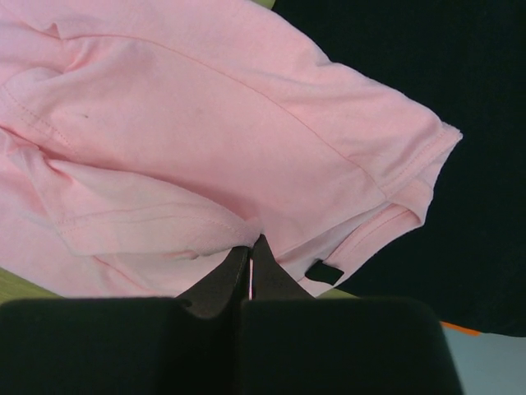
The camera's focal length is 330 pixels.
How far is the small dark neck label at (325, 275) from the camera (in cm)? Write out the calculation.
Real size ≈ 2.0 cm
Endpoints: (310, 267), (337, 281)
Apparent size = sqrt((337 - 310)^2 + (281 - 267)^2) = 30 px
Depth = focal length * real size / apparent size = 330 * 2.0 / 30 = 22.0 cm
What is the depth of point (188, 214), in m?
0.170
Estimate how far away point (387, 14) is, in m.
0.186
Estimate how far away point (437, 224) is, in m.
0.224
